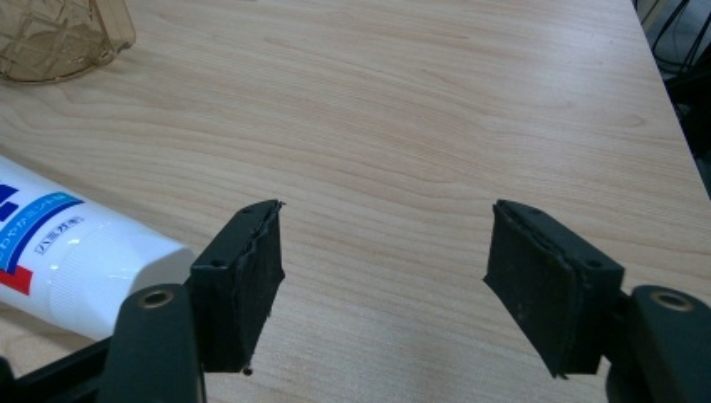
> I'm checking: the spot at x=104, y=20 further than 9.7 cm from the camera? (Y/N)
Y
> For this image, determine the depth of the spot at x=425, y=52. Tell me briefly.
Roughly 26 cm from the viewpoint.
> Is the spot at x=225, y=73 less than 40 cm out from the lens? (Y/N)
Y
